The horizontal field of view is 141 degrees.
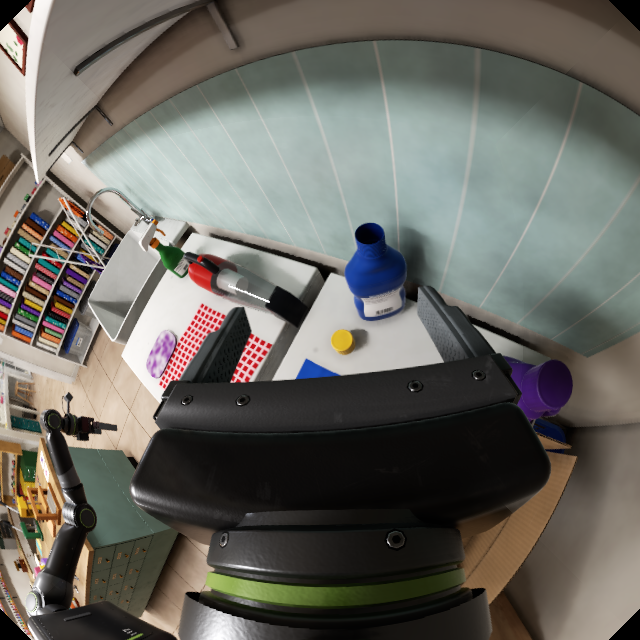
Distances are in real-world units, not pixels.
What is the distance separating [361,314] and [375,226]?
0.23 meters

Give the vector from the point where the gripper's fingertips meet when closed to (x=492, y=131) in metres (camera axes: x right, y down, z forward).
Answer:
(0.173, -0.191, 0.014)

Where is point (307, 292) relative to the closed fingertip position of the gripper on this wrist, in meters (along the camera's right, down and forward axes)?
(-0.040, -0.066, 0.520)

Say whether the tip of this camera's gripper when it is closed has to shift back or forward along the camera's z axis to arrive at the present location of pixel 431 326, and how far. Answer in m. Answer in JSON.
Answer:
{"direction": "back", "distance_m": 0.028}

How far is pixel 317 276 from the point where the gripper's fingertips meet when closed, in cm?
54.5

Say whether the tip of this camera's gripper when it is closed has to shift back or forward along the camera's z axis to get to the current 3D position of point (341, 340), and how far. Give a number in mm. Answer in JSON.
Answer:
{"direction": "forward", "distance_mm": 386}

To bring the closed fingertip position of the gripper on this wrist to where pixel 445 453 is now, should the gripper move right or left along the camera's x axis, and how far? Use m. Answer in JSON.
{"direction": "right", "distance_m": 0.020}

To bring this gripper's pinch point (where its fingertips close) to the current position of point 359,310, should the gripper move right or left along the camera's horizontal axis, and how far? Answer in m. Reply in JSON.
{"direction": "right", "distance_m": 0.075}

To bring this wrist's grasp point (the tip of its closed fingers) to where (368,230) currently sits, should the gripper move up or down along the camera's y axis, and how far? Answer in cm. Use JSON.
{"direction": "up", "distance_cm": 13.1}

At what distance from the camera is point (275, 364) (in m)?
0.67

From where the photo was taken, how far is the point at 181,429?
0.07m

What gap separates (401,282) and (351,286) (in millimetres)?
92

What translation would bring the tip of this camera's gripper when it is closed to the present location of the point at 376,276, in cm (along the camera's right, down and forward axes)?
(8.5, -6.5, 25.0)

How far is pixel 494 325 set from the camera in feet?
1.77

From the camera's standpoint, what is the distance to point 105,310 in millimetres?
1140

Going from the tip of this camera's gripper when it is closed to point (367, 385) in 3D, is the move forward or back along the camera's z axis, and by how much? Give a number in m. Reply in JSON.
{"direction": "back", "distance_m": 0.092}

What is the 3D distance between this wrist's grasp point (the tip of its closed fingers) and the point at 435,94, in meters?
0.25

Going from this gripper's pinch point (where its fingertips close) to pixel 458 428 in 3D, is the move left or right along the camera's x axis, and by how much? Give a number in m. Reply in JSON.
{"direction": "right", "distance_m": 0.026}

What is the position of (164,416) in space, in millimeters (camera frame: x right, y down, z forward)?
(-50, 31, 69)

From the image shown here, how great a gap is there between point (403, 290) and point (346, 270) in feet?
0.46
